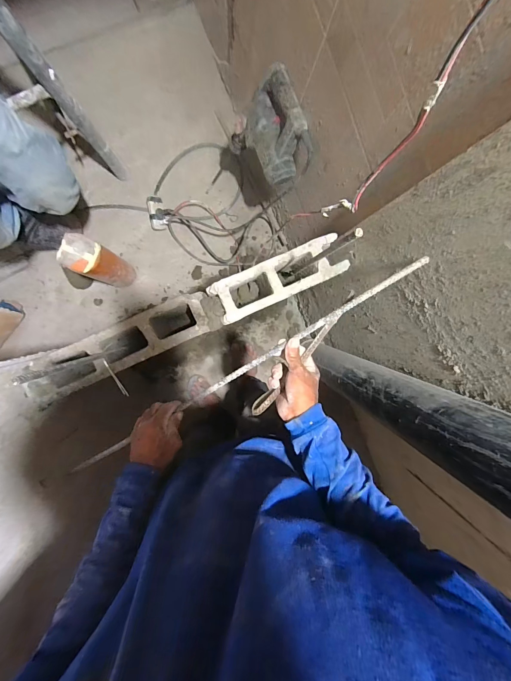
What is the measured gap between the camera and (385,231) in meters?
0.536

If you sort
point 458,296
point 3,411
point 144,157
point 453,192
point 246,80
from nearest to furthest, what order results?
point 453,192, point 458,296, point 3,411, point 246,80, point 144,157

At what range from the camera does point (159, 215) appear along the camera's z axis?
120.6 cm

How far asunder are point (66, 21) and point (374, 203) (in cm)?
135.4

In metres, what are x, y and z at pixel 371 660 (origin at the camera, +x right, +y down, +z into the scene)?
(0.070, 0.192, 0.184)

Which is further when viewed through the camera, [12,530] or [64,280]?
[64,280]

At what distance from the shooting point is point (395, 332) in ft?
2.106

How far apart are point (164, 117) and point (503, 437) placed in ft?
4.868

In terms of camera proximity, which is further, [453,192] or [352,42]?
[352,42]

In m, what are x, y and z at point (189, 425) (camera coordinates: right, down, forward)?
(-0.217, 0.282, 1.017)

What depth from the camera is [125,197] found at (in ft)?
4.055

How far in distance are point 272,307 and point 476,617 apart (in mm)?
1210

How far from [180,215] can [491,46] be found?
41.80 inches

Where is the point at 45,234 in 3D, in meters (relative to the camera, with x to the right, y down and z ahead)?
(-0.682, -0.346, 1.000)

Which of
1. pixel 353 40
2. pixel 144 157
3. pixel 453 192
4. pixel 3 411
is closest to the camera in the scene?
pixel 453 192

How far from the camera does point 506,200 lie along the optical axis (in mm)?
320

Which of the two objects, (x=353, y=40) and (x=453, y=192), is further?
(x=353, y=40)

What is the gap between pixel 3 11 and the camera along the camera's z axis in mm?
530

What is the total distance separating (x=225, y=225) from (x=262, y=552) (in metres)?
1.213

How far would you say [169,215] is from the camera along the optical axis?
3.963ft

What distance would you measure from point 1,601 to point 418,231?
79.2 centimetres

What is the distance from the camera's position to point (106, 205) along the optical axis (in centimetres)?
123.4

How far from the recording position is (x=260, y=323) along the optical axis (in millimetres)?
1368
